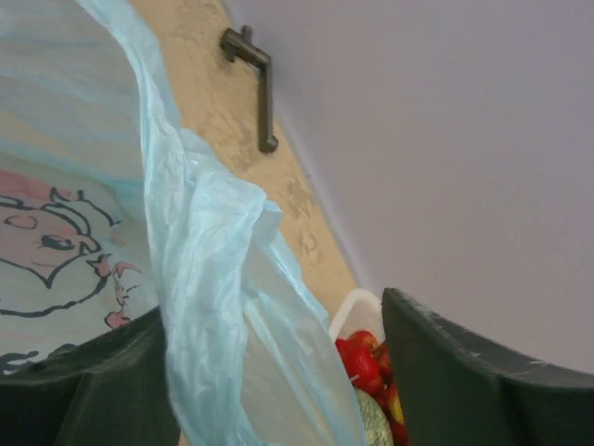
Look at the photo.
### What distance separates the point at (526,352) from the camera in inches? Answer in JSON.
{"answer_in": 20.3}

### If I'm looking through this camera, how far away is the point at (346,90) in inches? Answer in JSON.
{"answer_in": 24.0}

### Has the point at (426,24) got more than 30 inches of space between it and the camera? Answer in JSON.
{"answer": false}

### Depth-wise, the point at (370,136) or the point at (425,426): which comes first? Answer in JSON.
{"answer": "point at (425,426)"}

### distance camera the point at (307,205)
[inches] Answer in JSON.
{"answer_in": 24.7}

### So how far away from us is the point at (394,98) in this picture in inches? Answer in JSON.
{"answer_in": 22.2}

